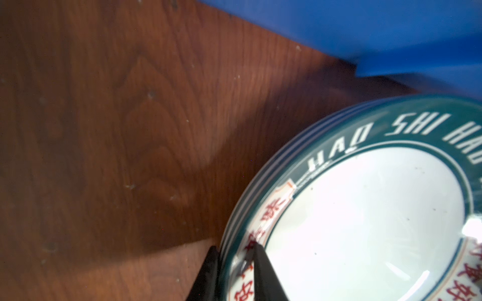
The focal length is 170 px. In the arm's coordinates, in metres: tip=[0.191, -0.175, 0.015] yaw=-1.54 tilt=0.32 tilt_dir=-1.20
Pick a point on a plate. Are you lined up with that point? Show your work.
Plate: pixel (360, 207)
Spot straight below the gripper: (235, 254)
Gap right in the picture ≈ 0.080 m
Gap up in the picture ≈ 0.017 m
Picture right, in the arm's axes = (cos(yaw), sin(yaw)) = (cos(-1.54), sin(-1.54)) = (0.031, -1.000)
Picture up, in the arm's axes = (-sin(yaw), cos(yaw)) = (1.000, 0.031)
Move = gap right · picture right + gap up · picture up = 0.080 · (0.031, -1.000) + 0.017 · (1.000, 0.031) = (0.019, -0.079) m
Target = tip + move = (0.191, -0.175) + (0.019, -0.079) = (0.210, -0.254) m
Distance to move = √(0.019² + (-0.079)²) = 0.081 m
Lined up (within 0.02 m)? 0.081 ≥ 0.02, so no
